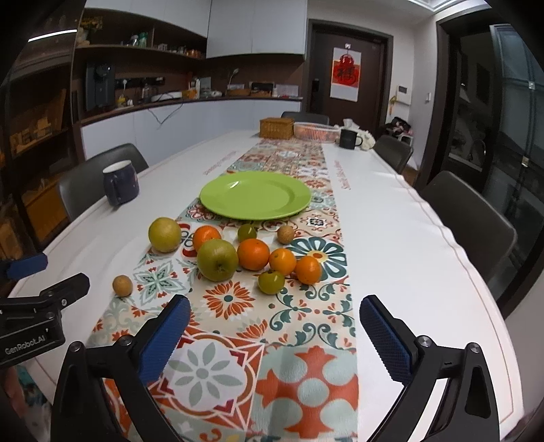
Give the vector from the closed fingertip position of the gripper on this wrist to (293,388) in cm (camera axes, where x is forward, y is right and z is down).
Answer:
(1.5, 1.5, 9.6)

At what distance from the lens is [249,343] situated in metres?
0.18

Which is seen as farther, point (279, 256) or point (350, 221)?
point (350, 221)

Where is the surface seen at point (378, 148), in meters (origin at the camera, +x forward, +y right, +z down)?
(0.948, 0.547, -0.454)

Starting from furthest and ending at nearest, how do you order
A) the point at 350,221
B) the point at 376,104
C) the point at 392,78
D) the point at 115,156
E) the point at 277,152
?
the point at 376,104, the point at 392,78, the point at 277,152, the point at 115,156, the point at 350,221

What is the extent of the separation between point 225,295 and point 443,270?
0.34 meters

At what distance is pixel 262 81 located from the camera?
185.0 centimetres

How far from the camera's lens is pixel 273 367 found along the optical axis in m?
0.16

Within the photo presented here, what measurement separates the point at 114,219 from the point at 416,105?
2.58 metres

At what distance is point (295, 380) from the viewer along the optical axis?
0.15 m

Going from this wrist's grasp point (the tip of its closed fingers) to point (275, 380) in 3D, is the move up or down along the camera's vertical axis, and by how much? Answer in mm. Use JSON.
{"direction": "down", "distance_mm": 91}

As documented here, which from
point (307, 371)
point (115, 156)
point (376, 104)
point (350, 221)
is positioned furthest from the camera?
point (376, 104)

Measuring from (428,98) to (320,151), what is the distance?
1.66 metres

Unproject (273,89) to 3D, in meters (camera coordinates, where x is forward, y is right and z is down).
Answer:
(1.849, -0.017, -1.532)

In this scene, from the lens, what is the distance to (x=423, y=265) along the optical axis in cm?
27.9

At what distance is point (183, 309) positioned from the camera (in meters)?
0.10

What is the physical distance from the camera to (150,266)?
25.0cm

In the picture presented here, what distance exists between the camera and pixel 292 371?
15.9 centimetres

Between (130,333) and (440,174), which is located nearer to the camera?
(130,333)

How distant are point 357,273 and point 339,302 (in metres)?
0.06

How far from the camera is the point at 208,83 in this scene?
1.90 metres

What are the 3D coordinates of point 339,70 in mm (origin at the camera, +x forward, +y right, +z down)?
(1784, 740, -1887)

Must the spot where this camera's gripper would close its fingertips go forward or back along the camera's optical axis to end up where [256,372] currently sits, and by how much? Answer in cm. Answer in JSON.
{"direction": "forward", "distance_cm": 2.7}

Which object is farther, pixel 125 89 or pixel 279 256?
pixel 125 89

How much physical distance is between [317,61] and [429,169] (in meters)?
1.71

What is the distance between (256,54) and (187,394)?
259.6 cm

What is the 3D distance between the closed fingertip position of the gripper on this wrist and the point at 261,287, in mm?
100
